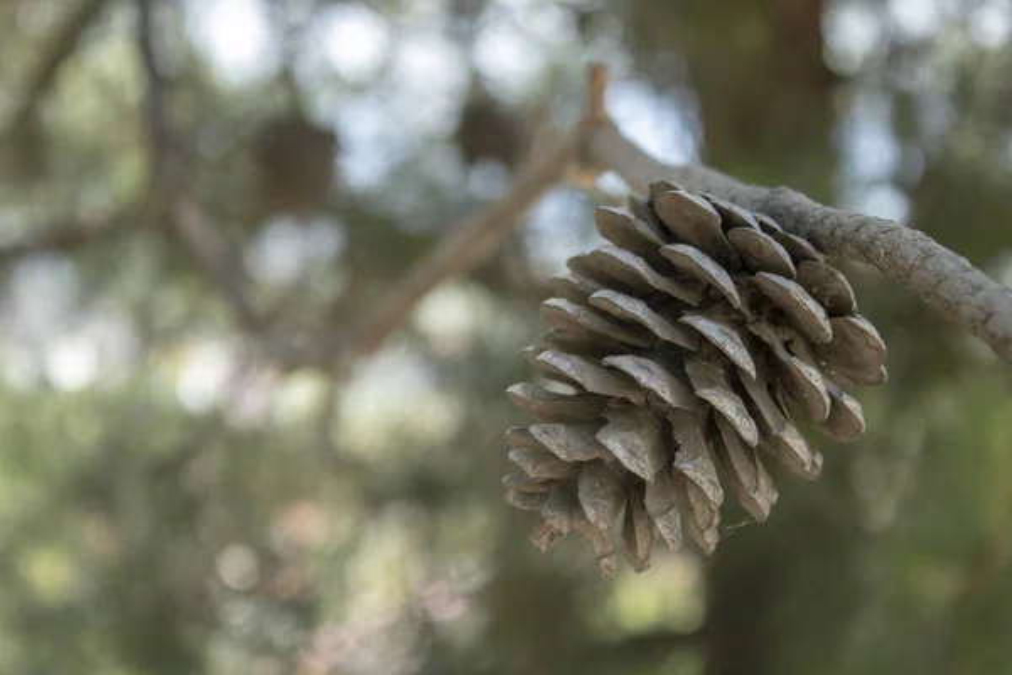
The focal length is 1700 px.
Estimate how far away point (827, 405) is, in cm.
33.3
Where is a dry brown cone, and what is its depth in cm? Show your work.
Location: (683, 375)
Opposite edges: (532, 537), (808, 243)
Apparent size = sqrt((808 - 532)^2 + (537 - 243)^2) = 403 px
Actual size ≈ 8.0 cm
Depth = focal length * actual size / apparent size = 1700 * 8.0 / 403 = 33.7 cm
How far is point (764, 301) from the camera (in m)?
0.339
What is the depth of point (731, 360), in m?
0.336
